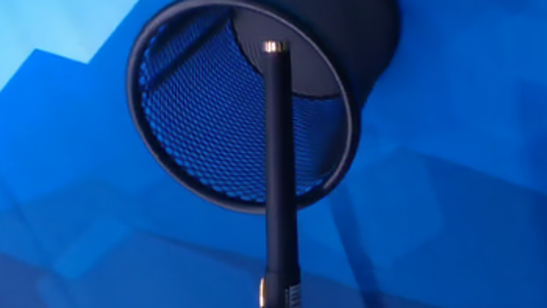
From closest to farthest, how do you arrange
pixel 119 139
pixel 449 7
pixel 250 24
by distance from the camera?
pixel 449 7, pixel 250 24, pixel 119 139

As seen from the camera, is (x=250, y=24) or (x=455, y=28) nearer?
(x=455, y=28)

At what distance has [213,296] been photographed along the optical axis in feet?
1.46

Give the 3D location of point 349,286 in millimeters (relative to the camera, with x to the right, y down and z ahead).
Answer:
(43, 76, 405)

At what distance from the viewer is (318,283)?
41.2 cm

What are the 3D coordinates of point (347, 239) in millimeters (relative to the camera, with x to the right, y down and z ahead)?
(41, 47, 388)

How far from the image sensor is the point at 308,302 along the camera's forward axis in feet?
1.38

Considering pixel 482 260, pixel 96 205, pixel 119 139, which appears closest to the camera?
pixel 482 260

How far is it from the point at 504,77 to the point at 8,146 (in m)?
0.30

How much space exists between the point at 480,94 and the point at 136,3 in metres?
0.17

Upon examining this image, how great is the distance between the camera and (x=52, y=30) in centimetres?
38.3

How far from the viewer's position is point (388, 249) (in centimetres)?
38.2

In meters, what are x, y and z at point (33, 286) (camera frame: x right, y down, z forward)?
(-0.167, 0.092, 0.502)

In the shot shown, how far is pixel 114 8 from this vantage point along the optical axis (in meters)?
0.36

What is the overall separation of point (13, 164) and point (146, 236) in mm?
95

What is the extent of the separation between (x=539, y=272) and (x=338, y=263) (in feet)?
0.35

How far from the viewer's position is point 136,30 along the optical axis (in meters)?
0.37

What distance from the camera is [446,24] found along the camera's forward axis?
31.0 cm

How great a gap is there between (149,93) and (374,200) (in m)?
0.15

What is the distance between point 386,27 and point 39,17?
192 millimetres

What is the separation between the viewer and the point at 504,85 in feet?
1.03

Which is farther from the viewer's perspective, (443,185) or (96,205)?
(96,205)

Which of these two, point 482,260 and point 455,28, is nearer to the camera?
point 455,28
